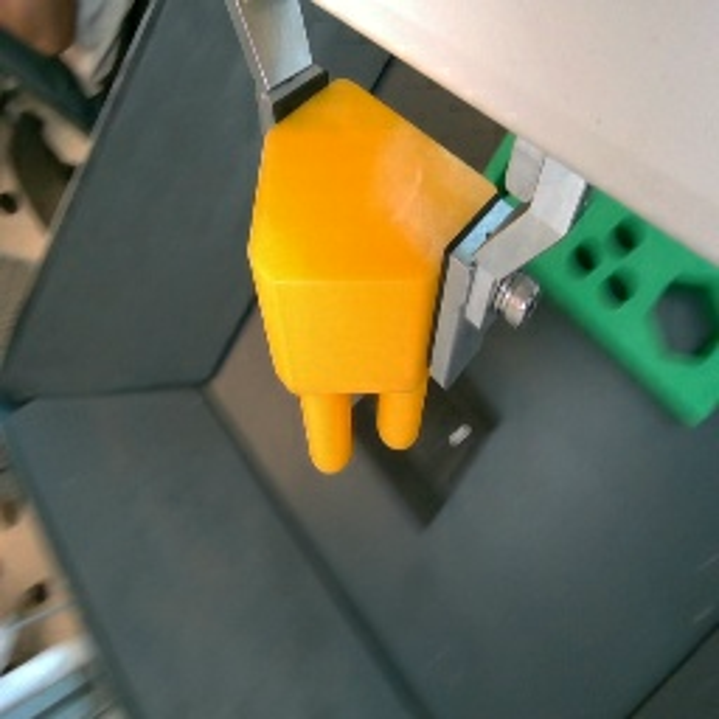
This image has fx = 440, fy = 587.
Q1. the depth at the point at <403, 512>?
A1. approx. 0.468 metres

Q2. dist the point at <183, 535> to the point at <77, 318>?
A2. approx. 0.230 metres

Q3. I need to know: is the point at <183, 535> over 1.2 metres from the camera?
A3. no

Q4. Need depth of the point at <43, 453> from the camera.
A4. approx. 0.502 metres

Q5. Depth check: which is nearer the camera, the point at <155, 462> or the point at <638, 560>?
A5. the point at <638, 560>

Q6. depth of the point at <377, 627>
A6. approx. 0.474 metres

